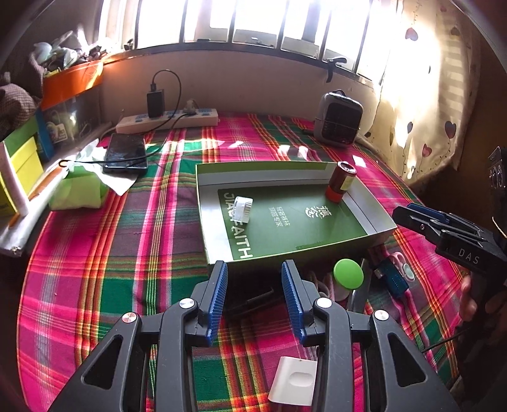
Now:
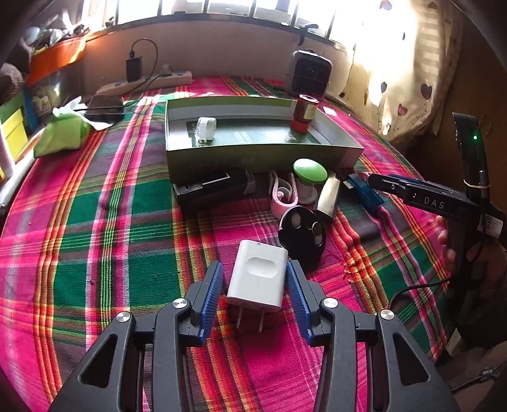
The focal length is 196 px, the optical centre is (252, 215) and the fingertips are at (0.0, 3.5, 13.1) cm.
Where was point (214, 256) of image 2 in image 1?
[257, 362]
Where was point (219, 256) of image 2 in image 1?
[262, 362]
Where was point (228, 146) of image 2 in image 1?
[270, 257]
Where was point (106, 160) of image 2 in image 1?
[133, 236]
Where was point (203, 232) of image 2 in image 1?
[246, 339]
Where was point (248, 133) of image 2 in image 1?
[284, 209]
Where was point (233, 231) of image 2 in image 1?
[274, 338]
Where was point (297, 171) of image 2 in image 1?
[336, 278]
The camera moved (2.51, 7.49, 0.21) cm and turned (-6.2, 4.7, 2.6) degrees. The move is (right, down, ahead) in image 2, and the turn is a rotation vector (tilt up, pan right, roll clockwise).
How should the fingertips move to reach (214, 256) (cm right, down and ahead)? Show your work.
Same point in image 1: (257, 362)
Lens distortion: too large to triangulate
Depth ≈ 13.5 cm
Right of the camera ≈ -2.8 cm
Down from the camera ≈ 2.9 cm
From the fingertips = (right, down, depth) − fingertips = (-2.8, 2.9, 13.5) − (0.0, 3.5, 13.1) = (-2.8, -0.6, 0.4) cm
Between the fingers? maybe
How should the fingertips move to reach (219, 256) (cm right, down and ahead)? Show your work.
Same point in image 1: (262, 362)
Lens distortion: too large to triangulate
Depth ≈ 13.6 cm
Right of the camera = (x − centre x) × depth / focal length = (219 − 252) × 13.6 / 196 = -2.3 cm
Down from the camera = (y − centre y) × depth / focal length = (256 − 215) × 13.6 / 196 = 2.8 cm
From the fingertips = (right, down, depth) − fingertips = (-2.3, 2.8, 13.6) − (0.0, 3.5, 13.1) = (-2.3, -0.7, 0.5) cm
Between the fingers? maybe
